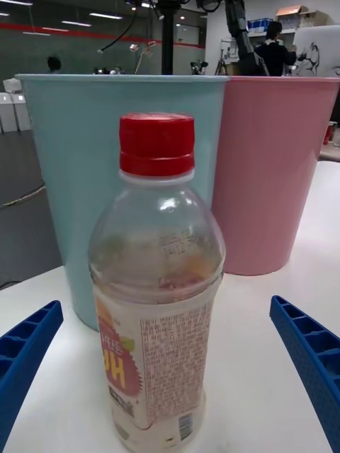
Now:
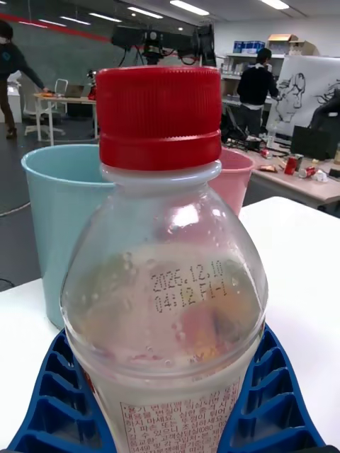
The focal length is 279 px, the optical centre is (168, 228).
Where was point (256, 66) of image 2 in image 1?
[267, 43]
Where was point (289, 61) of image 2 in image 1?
[301, 35]
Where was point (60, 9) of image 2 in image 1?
[61, 13]
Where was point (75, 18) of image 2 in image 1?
[76, 20]
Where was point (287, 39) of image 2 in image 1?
[296, 11]
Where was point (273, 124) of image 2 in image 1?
hidden
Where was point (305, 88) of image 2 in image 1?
[319, 60]
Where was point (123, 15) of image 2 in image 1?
[124, 12]
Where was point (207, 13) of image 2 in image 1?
out of view
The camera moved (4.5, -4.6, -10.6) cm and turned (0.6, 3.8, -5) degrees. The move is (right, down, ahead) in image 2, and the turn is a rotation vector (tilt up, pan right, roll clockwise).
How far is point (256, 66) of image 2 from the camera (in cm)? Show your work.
Same point in image 1: (267, 43)
Lens distortion: small
With the camera's turn undone = (267, 43) rotated by (-0.6, -3.8, 5) degrees = (261, 60)
Parallax in y = 60 − 66 = -6 px, too small to triangulate
Depth ≈ 426.3 cm
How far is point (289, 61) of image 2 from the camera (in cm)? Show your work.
Same point in image 1: (301, 35)
Lens distortion: small
With the camera's turn undone = (301, 35) rotated by (-0.6, -3.8, 5) degrees = (294, 56)
Parallax in x = 294 − 289 = 5 px, too small to triangulate
Depth ≈ 577.3 cm
